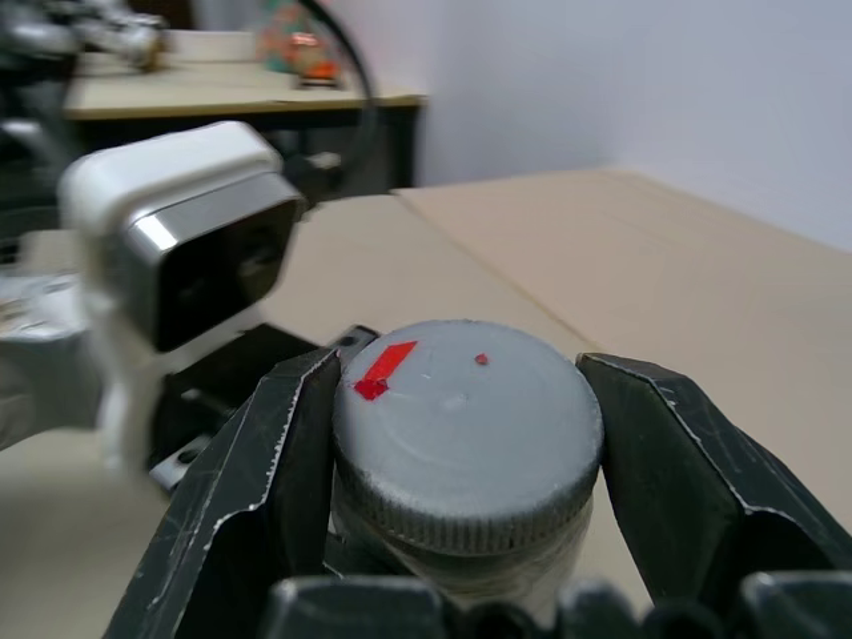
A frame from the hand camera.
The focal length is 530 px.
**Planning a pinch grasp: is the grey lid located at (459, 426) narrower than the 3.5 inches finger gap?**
Yep.

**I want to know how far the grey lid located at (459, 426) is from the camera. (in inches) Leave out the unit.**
3.5

